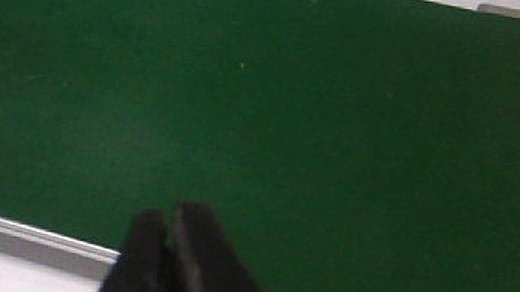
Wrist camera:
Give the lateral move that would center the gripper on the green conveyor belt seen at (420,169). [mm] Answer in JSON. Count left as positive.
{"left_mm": -98}
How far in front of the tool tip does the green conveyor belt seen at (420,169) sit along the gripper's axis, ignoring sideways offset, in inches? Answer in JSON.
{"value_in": 6.2}
